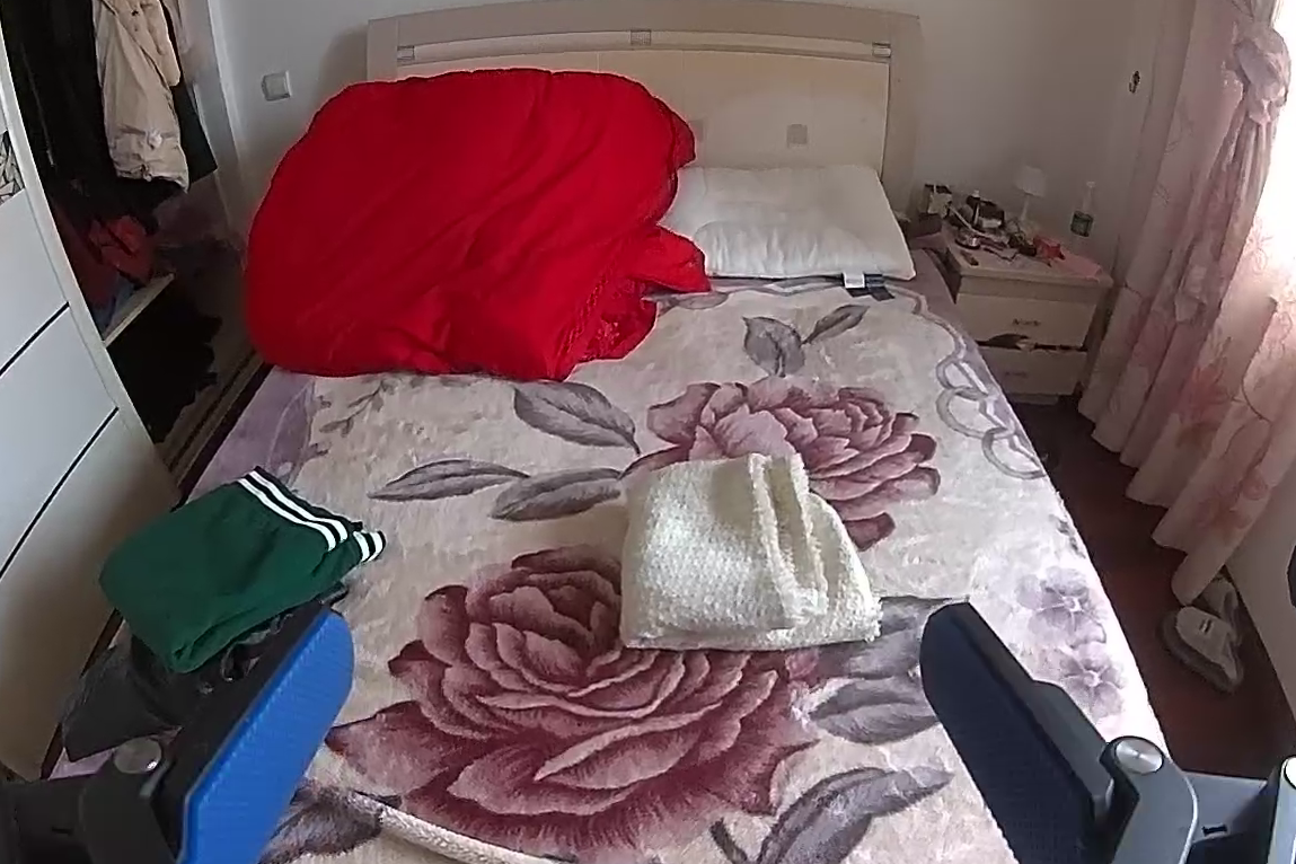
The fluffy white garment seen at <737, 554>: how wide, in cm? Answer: 29cm
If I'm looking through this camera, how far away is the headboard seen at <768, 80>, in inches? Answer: 60in
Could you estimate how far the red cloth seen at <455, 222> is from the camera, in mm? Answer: 1190mm
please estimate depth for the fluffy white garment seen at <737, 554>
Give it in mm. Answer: 817mm
